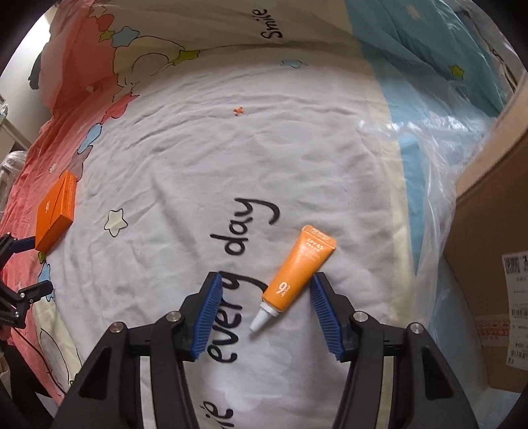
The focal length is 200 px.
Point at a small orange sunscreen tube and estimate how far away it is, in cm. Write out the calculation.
Pixel: (314, 246)
Edges: (269, 319), (322, 232)
Size in the image = √((322 − 269)² + (319 − 232)²) = 102 px
Real size ≈ 6.4 cm
Depth = focal length × real size ÷ size in the image = 200 × 6.4 ÷ 102 = 12.5 cm
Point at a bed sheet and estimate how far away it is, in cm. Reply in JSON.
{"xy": [169, 169], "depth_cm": 16.2}
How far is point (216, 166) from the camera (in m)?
0.156
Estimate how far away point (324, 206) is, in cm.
13.6
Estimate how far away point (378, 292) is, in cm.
11.1
